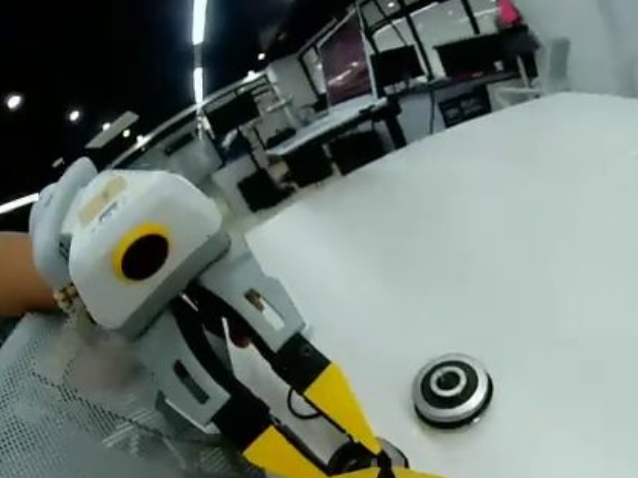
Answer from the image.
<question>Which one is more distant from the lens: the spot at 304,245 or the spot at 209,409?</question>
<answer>The spot at 304,245.</answer>
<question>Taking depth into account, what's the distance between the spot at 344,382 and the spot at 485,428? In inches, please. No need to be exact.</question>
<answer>Approximately 3 inches.</answer>
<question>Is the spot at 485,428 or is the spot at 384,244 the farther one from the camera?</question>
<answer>The spot at 384,244.</answer>
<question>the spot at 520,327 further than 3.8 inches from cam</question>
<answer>Yes.</answer>
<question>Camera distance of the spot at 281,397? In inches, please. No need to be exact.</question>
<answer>Approximately 8 inches.</answer>
